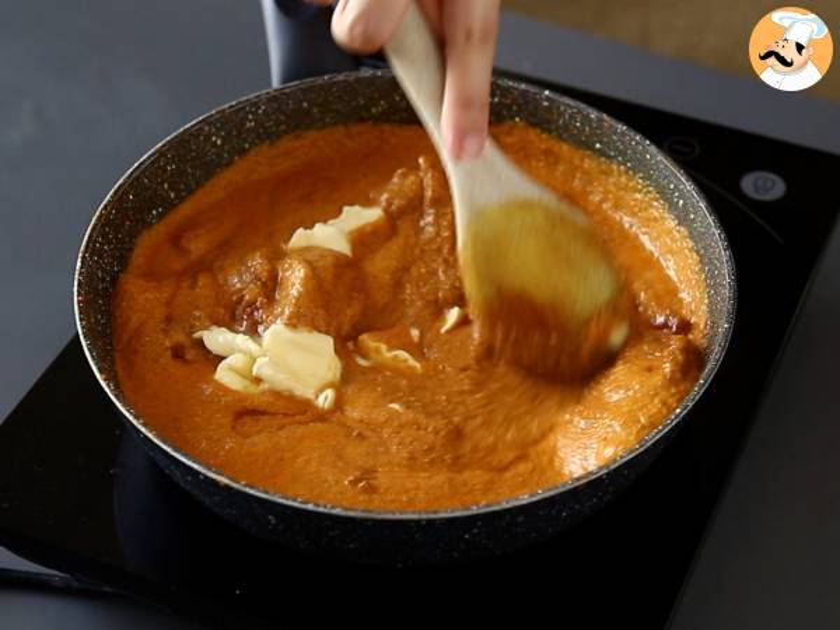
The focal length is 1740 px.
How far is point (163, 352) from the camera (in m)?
0.774
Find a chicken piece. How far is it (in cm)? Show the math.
Position in the image: (318, 293)
Edges: (275, 296), (363, 290)
Size in the image = √((363 − 275)² + (296 − 290)²) = 88 px
Real size ≈ 4.1 cm
Depth = focal length × real size ÷ size in the image = 1740 × 4.1 ÷ 88 = 81.1 cm
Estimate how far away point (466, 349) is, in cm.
78.4
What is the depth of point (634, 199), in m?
0.848
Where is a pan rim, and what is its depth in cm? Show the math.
Position in the image: (431, 513)
Edges: (79, 328), (734, 317)
Size in the image = √((734 − 79)² + (328 − 317)²) = 655 px
Real size ≈ 25.7 cm
Depth = focal length × real size ÷ size in the image = 1740 × 25.7 ÷ 655 = 68.3 cm
